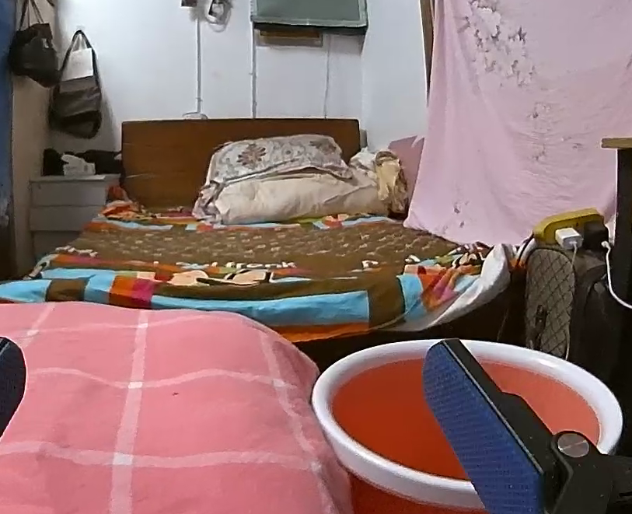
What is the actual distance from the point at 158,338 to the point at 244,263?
0.933 metres

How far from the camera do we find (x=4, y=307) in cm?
43.0

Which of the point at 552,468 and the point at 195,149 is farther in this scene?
the point at 195,149

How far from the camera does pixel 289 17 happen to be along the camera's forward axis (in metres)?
2.525

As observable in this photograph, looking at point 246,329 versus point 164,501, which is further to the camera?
point 246,329

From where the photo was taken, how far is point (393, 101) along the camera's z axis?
2385 mm

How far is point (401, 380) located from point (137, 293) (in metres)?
0.497

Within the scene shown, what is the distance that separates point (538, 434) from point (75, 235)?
2.342m

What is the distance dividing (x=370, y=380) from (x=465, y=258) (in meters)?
0.775

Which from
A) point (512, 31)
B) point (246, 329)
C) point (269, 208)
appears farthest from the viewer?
point (269, 208)

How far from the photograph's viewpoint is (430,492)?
25.5 cm

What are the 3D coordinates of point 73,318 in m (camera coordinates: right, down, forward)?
(-0.222, 0.062, 0.402)

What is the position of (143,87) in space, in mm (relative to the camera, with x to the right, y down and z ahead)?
(-966, -965, 2477)

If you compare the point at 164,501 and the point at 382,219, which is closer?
the point at 164,501

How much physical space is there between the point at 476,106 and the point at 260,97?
1435 mm

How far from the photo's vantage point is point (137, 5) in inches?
93.35

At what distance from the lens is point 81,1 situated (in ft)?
7.474

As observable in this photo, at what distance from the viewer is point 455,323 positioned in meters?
0.888

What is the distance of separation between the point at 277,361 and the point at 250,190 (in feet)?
6.060

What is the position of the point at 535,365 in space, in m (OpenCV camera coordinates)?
(0.226, 0.112, 0.442)

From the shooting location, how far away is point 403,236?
1676mm

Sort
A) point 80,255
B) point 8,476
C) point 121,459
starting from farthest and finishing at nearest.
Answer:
point 80,255 > point 121,459 > point 8,476

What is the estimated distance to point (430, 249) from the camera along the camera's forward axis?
145.7cm
